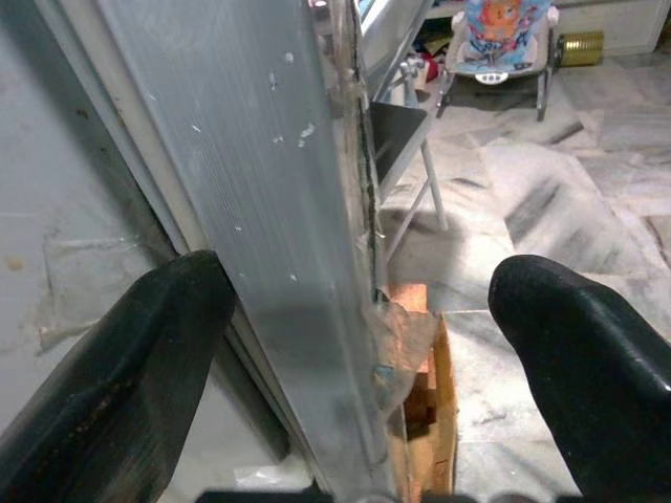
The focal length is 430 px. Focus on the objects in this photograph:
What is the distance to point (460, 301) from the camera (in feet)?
3.334

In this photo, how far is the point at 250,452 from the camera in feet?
0.555

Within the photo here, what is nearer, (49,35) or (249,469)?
(49,35)

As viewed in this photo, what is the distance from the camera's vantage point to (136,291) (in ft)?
0.238

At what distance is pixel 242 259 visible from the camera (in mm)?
90

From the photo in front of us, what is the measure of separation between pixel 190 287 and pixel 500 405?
903mm

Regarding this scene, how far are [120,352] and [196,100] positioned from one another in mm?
41

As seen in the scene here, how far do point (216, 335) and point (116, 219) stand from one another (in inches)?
1.26

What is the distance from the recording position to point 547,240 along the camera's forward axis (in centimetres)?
110.9

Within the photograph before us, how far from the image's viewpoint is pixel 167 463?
73 millimetres

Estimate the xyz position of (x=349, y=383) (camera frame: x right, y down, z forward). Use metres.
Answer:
(0.004, 0.041, 0.134)

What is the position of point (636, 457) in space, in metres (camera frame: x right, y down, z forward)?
(0.043, 0.029, 0.060)

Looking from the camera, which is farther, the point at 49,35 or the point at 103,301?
the point at 103,301

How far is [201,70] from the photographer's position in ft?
0.223

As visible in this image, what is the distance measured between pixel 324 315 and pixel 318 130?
0.162 ft

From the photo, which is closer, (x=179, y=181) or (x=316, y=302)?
(x=179, y=181)

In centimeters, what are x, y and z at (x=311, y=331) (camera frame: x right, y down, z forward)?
(-0.6, 2.1, 11.2)

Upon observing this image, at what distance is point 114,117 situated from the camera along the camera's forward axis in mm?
75

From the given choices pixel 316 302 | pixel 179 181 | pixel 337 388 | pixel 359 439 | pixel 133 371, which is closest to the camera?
pixel 133 371

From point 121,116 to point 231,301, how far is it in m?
0.044

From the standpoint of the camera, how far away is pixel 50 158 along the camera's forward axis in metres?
0.082

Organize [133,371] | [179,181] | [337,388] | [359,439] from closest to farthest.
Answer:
[133,371] < [179,181] < [337,388] < [359,439]
